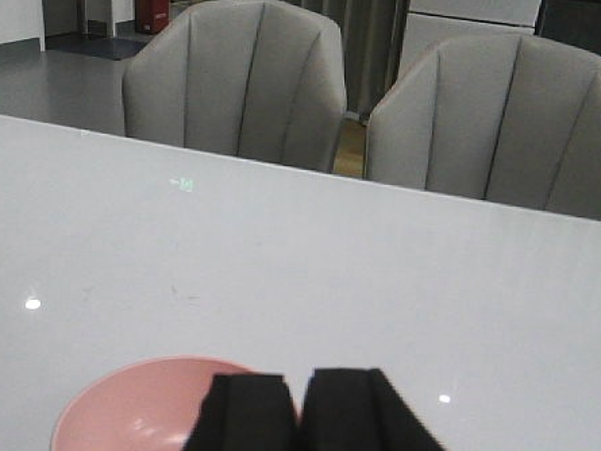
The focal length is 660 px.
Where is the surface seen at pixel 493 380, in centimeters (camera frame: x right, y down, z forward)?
(15.2, 12.2, 53.0)

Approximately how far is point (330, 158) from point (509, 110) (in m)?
0.35

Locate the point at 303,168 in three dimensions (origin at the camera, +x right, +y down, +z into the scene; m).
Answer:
(0.005, -0.115, 1.340)

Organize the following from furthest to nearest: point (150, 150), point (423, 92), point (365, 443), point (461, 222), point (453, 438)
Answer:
point (423, 92) > point (150, 150) > point (461, 222) > point (453, 438) > point (365, 443)

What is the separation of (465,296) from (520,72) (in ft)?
2.46

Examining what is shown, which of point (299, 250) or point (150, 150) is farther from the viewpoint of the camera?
point (150, 150)

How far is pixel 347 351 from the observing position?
1.787ft

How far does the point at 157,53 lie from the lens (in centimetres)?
137.5

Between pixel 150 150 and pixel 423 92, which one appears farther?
pixel 423 92

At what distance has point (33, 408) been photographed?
44.4cm

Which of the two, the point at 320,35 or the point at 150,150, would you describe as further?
the point at 320,35

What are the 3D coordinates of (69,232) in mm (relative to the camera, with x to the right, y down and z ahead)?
(-243, 8, 694)

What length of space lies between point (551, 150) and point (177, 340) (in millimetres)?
918

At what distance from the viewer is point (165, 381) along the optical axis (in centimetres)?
40.7

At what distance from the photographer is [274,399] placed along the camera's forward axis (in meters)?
0.10

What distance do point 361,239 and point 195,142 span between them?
79.4 cm

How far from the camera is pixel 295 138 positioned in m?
1.35

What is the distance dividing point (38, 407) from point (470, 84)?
103.9 centimetres

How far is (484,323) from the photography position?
606mm

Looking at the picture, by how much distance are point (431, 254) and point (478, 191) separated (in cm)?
61.8

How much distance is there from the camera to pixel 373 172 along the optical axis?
1.25 metres

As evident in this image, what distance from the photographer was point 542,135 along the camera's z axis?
4.057 feet

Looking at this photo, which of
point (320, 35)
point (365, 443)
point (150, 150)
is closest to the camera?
point (365, 443)
